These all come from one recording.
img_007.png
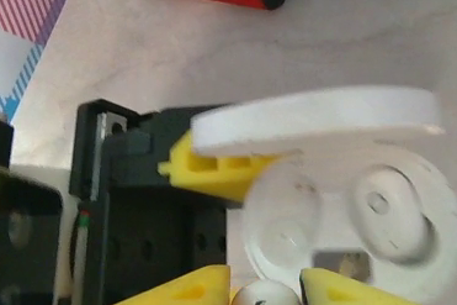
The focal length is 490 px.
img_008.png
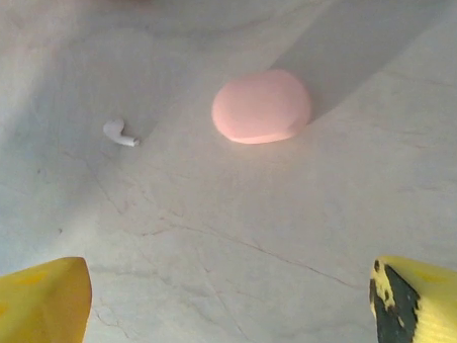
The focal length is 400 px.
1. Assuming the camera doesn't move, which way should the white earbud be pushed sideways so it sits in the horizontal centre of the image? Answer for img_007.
Left.
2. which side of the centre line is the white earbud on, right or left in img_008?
Left.
